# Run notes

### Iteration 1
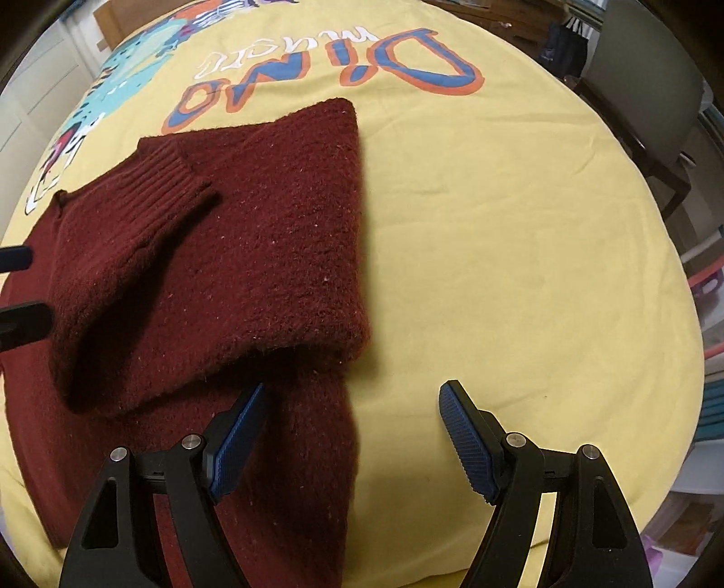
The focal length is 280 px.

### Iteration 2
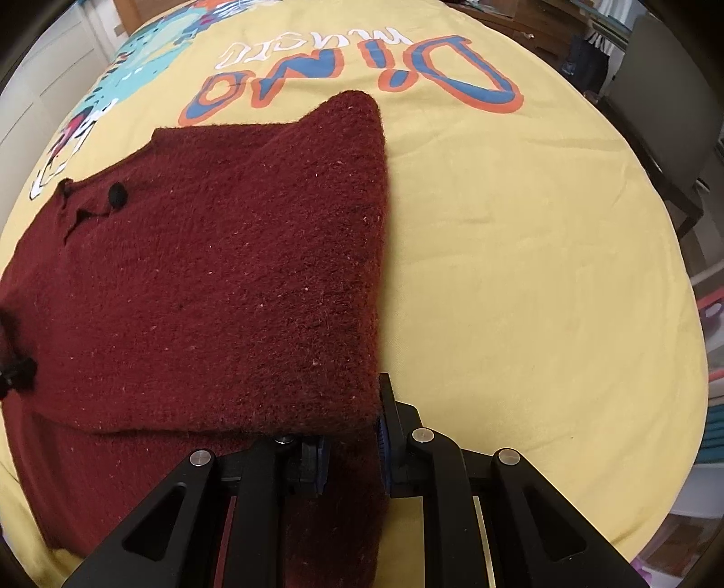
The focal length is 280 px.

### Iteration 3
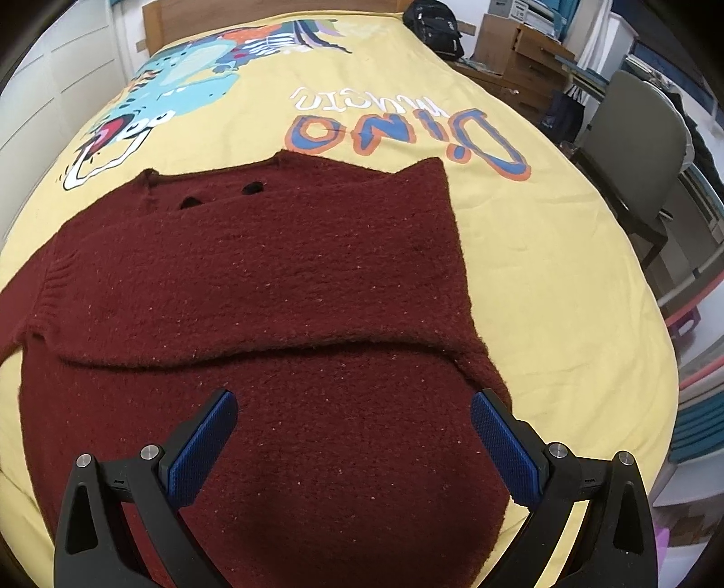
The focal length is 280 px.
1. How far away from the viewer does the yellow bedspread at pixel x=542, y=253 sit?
~246 millimetres
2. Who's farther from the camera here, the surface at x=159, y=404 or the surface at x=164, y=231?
the surface at x=164, y=231
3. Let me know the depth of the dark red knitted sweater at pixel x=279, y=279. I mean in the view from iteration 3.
~196 millimetres
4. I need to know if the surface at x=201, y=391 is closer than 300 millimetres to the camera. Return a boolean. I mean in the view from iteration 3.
true
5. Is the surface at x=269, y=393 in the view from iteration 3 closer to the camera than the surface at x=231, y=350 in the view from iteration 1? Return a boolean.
false
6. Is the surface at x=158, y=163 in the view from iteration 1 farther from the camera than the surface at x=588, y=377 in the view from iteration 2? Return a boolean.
true
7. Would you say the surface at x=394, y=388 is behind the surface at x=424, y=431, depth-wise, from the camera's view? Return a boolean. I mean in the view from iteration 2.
true
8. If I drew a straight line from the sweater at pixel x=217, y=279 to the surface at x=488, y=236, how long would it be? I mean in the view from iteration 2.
~143 millimetres
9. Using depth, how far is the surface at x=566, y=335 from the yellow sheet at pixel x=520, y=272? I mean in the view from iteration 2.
~46 millimetres
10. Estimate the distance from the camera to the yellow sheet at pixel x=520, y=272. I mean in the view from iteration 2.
~135 millimetres
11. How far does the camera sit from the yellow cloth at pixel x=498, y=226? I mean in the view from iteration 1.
~149 millimetres
